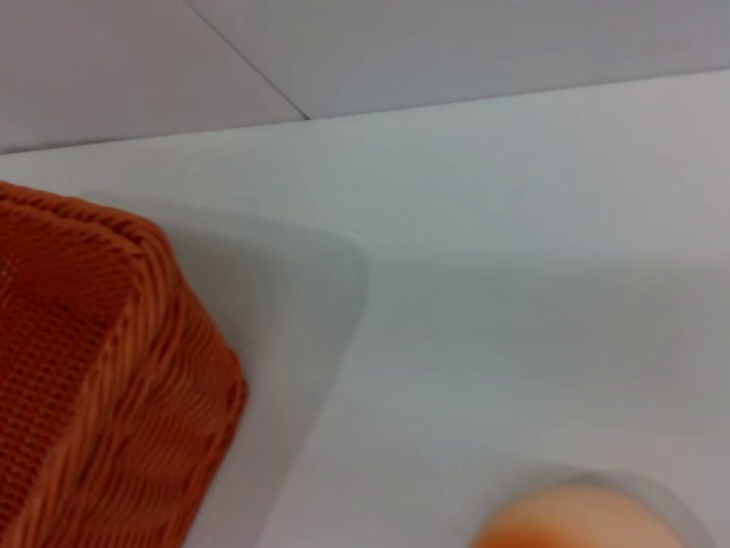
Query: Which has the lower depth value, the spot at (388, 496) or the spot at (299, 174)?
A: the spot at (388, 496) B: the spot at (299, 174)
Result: A
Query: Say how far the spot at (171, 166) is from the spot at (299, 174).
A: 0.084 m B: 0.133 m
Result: B
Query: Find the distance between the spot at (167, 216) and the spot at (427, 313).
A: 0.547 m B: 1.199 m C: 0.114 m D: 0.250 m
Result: D
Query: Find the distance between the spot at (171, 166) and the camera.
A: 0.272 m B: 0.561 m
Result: B
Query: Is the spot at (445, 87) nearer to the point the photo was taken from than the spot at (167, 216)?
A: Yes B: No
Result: A
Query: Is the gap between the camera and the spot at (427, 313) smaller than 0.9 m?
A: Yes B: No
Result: A
